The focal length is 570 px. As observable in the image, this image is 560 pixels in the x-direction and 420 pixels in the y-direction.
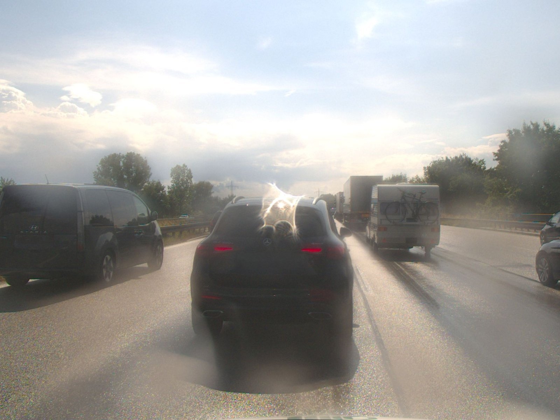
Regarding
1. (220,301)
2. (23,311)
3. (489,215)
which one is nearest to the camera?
(220,301)

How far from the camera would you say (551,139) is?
47.8 m

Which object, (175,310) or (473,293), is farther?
(473,293)

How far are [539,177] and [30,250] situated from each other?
45.7m

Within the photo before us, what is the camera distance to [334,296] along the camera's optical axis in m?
5.79

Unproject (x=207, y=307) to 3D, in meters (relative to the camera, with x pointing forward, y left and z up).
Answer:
(5.91, 0.75, -0.96)

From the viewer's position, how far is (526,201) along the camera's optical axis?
165ft

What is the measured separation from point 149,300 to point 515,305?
5.96 metres

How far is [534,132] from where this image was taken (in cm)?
5054

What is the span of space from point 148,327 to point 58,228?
3.62 meters

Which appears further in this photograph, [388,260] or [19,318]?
[388,260]

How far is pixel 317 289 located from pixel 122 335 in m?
2.67

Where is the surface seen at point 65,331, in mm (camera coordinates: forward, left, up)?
(7144, 2657, -1439)

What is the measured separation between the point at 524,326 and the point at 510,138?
46.9 meters

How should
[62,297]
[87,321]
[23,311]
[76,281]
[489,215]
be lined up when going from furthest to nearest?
1. [489,215]
2. [76,281]
3. [62,297]
4. [23,311]
5. [87,321]

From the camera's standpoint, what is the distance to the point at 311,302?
543 centimetres

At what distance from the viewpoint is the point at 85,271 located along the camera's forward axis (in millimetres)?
10435

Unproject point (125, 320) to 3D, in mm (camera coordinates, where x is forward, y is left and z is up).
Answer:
(7913, 2139, -1450)

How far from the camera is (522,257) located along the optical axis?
18.3m

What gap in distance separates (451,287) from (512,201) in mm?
50791

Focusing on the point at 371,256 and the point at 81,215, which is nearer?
the point at 81,215

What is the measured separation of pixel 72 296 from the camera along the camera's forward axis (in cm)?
999

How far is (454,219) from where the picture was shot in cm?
6204
